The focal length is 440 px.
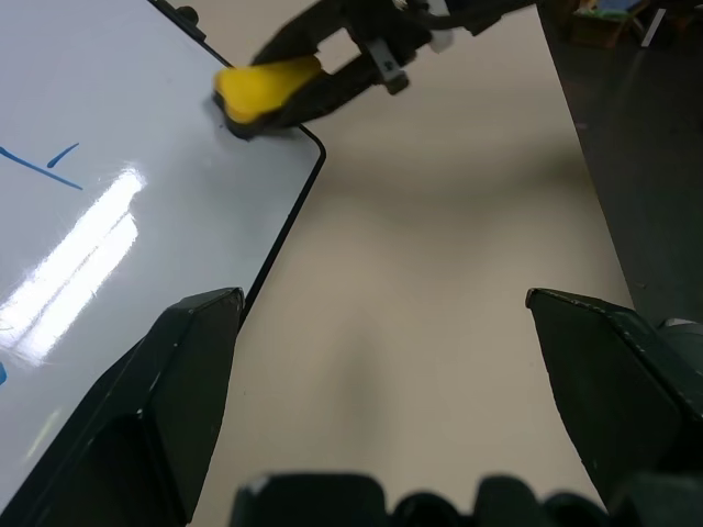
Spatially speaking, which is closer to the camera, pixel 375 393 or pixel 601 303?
pixel 601 303

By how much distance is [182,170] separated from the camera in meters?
0.211

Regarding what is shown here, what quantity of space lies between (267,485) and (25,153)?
0.178 m

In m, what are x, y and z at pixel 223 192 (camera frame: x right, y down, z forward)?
(-0.064, -0.038, 0.221)

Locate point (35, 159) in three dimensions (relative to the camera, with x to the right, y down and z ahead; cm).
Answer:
(-12.3, -4.2, 16.9)

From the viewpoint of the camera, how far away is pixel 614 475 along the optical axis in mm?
71

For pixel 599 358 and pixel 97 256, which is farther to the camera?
pixel 97 256

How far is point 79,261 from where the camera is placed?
0.164 m

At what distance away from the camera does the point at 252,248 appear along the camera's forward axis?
0.217 meters

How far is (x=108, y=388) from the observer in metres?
0.062

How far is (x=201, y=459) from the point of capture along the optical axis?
0.074m

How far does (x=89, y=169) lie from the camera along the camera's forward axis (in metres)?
0.181

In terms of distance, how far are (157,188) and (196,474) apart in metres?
0.158

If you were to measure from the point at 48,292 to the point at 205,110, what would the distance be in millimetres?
130

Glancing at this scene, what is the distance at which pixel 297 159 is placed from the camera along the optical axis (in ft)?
0.871

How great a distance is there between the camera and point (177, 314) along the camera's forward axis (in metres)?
0.075

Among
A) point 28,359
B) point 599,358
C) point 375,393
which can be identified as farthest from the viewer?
point 375,393

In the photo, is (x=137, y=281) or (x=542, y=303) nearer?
(x=542, y=303)

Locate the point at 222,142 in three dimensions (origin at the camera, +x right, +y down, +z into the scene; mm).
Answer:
(-69, -68, 235)

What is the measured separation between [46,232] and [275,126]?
0.428 feet

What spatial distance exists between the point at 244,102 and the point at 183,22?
74 millimetres

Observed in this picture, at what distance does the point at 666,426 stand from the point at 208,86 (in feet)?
0.841

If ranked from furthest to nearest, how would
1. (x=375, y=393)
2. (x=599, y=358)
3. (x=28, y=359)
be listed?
1. (x=375, y=393)
2. (x=28, y=359)
3. (x=599, y=358)
